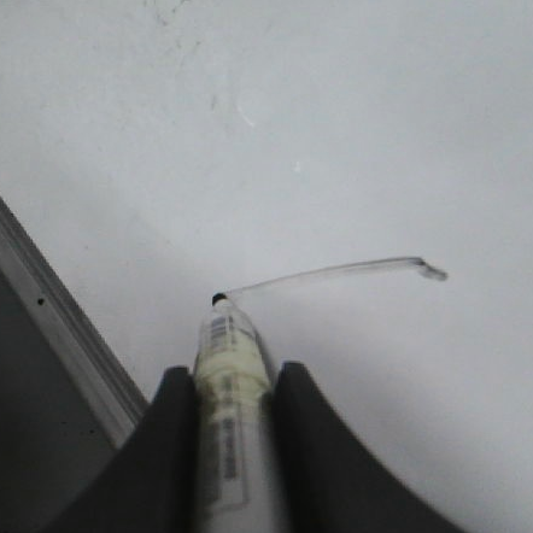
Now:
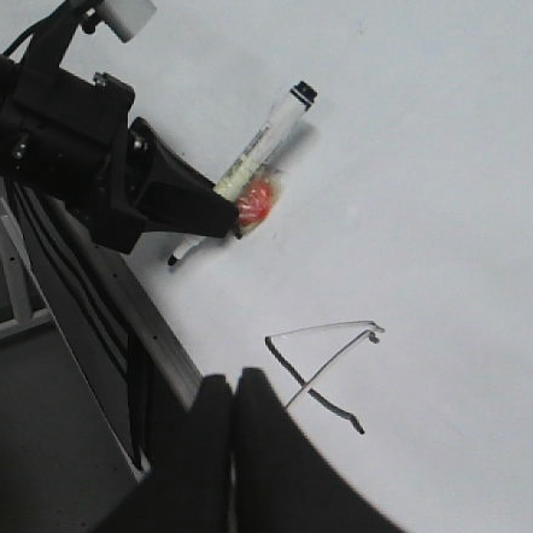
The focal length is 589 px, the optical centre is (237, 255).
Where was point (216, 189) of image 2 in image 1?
moved
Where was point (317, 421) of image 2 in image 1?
hidden
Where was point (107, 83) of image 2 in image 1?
moved
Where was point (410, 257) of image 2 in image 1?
[490, 121]
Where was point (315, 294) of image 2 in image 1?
[304, 213]
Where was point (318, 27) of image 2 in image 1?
out of view
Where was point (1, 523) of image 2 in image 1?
[7, 440]
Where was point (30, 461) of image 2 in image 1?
[26, 372]
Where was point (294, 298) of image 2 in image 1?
[268, 222]
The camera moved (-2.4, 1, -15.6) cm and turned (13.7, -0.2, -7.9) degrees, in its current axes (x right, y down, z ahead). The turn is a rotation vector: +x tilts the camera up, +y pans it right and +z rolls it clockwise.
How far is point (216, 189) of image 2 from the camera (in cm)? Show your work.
Same point in image 1: it moved, so can't triangulate
Estimated depth: about 36.3 cm
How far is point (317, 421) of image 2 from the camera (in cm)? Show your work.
Same point in image 1: hidden, so can't triangulate
Estimated depth: about 31.1 cm
